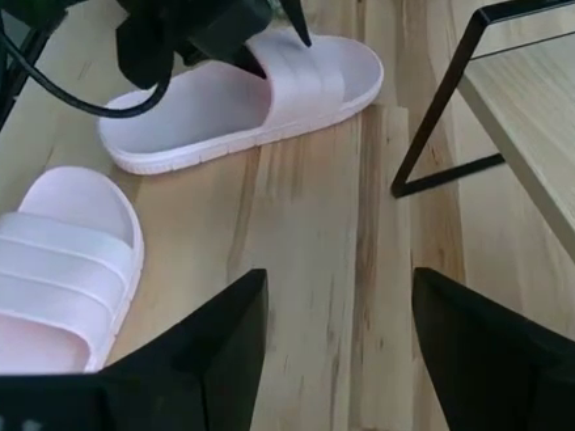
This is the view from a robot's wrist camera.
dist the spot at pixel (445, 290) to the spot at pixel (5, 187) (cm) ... 37.5
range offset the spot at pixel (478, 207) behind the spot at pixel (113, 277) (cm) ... 7.4
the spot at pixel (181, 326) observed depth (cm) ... 7.4
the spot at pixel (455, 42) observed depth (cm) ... 44.7
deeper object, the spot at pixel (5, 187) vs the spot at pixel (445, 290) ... spot at pixel (5, 187)
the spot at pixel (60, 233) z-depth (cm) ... 28.8
